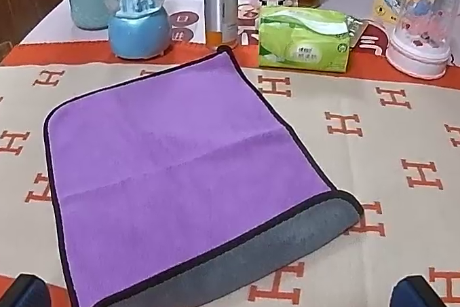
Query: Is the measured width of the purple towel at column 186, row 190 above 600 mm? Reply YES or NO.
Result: NO
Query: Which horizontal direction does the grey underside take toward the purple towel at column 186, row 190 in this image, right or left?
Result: Left
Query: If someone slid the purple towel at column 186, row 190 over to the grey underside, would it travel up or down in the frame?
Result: Down
